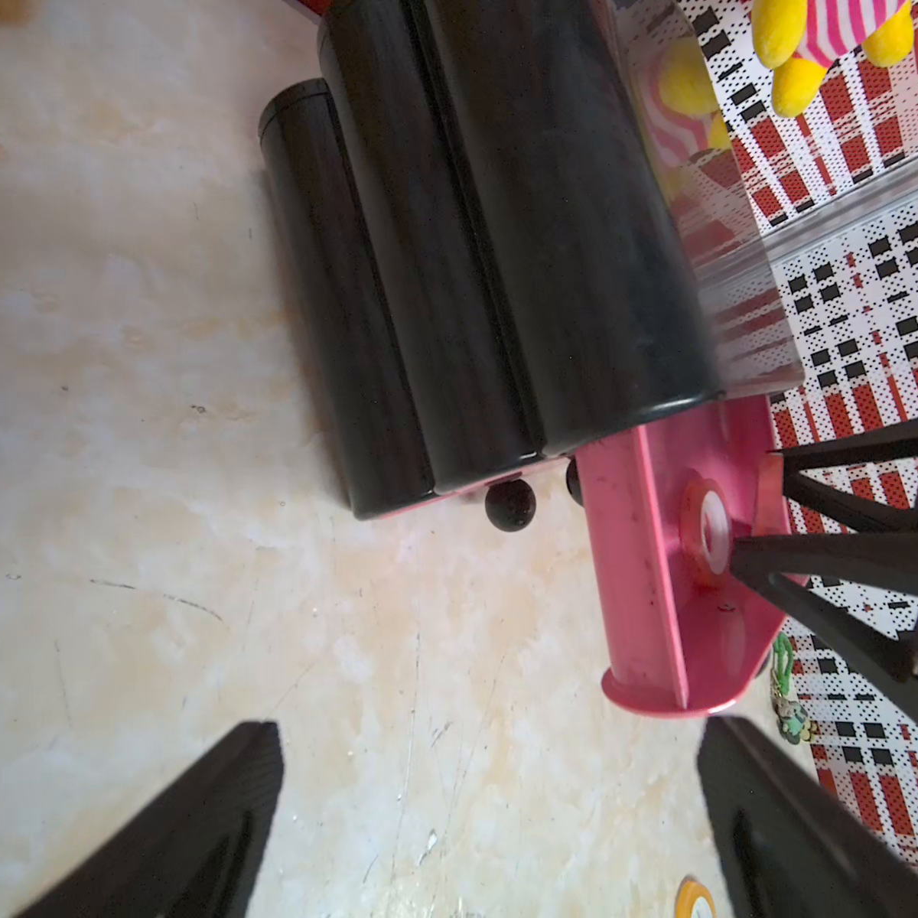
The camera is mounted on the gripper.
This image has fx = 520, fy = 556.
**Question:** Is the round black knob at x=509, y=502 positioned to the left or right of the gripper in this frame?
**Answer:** right

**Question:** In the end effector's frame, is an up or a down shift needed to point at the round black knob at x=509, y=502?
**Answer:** down

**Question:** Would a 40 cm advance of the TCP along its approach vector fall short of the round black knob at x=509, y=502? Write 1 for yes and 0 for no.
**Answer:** 0

